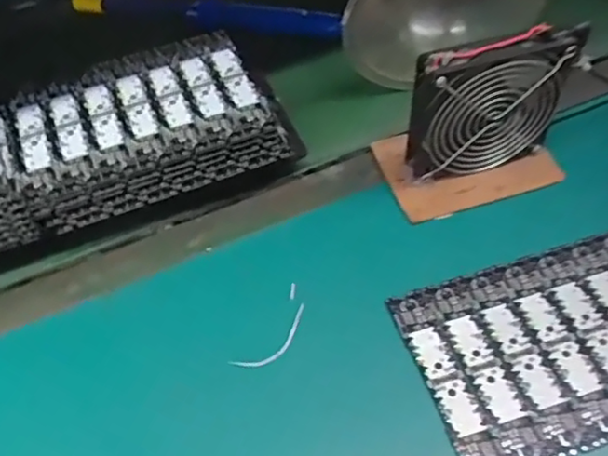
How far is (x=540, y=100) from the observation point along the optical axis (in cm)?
52.9

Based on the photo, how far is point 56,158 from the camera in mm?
522

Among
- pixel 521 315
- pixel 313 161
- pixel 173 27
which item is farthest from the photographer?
pixel 173 27

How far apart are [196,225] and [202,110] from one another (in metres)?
0.100

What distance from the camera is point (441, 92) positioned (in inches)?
19.05

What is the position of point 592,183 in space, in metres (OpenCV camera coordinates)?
(0.251, -0.038, 0.561)

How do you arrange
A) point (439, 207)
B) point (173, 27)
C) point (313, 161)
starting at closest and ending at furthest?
point (439, 207), point (313, 161), point (173, 27)

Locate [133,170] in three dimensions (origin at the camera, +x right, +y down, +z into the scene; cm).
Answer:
(-13.6, -4.6, 51.4)

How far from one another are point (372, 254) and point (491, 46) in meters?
0.187

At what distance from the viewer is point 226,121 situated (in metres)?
0.541

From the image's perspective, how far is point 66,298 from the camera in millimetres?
511

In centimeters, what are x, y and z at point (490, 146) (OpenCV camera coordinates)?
(16.0, -7.0, 55.4)

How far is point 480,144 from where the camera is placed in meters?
0.548

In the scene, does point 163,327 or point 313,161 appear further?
point 313,161

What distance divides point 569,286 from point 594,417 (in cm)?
10.6

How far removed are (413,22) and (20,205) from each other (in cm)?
43.3

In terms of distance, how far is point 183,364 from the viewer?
0.513m

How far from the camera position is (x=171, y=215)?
22.77 inches

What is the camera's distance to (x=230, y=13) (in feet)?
2.417

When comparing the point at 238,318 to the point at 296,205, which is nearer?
the point at 238,318

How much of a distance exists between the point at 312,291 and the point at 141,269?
14.3cm

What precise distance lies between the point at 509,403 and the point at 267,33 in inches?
19.42

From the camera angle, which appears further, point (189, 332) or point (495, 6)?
point (495, 6)
